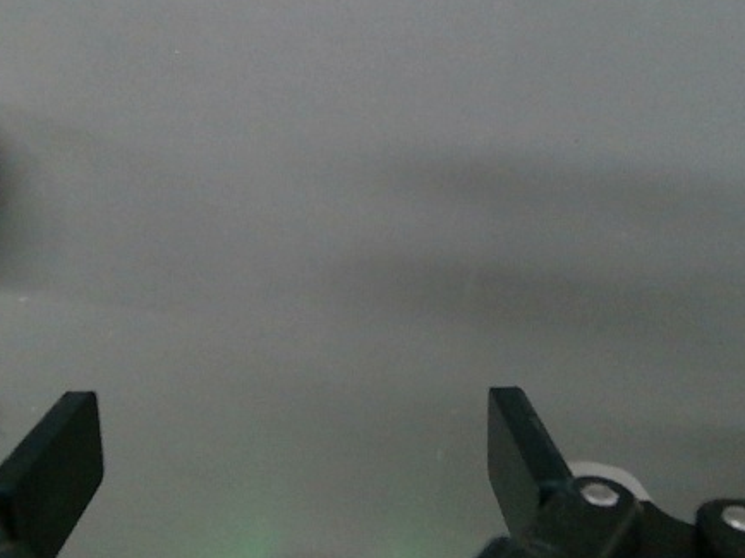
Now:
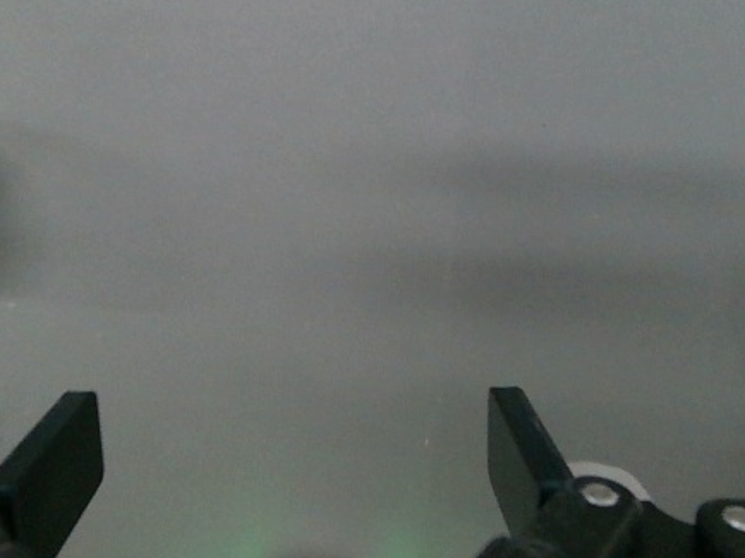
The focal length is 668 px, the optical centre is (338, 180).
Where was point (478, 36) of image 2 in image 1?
[515, 48]
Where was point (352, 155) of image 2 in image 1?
[380, 162]
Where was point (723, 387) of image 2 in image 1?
[741, 410]
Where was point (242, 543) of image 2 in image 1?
[246, 548]
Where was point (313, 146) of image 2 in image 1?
[341, 151]
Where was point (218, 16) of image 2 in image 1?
[252, 15]
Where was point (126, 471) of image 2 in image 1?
[131, 471]
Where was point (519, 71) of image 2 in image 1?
[554, 84]
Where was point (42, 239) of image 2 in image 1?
[57, 233]
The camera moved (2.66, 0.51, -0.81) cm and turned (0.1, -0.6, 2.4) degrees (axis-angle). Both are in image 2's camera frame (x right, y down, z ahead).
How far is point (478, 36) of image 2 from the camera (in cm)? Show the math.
Same point in image 1: (515, 48)
Lens distortion: small
Without the rotation = (515, 48) rotated by (-0.1, 0.6, -2.4) degrees = (517, 41)
Parallax in x = 517 − 478 = 39 px
Pixels from centre = 517 − 338 = 179 px
Depth = (focal length × move right − pixels from centre × move ahead) / parallax = (668 × 2.66 − 179 × (-0.81)) / 39 = (1776.88 − (-144.99)) / 39 = 1921.87 / 39 = 49.3 cm
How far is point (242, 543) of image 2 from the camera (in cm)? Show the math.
Same point in image 1: (246, 548)
Lens distortion: small
Without the rotation = (246, 548) rotated by (-0.1, 0.6, -2.4) degrees = (269, 552)
Parallax in x = 269 − 242 = 27 px
Pixels from centre = 269 − 338 = -69 px
Depth = (focal length × move right − pixels from centre × move ahead) / parallax = (668 × 2.66 − (-69) × (-0.81)) / 27 = (1776.88 − 55.89) / 27 = 1720.99 / 27 = 63.7 cm
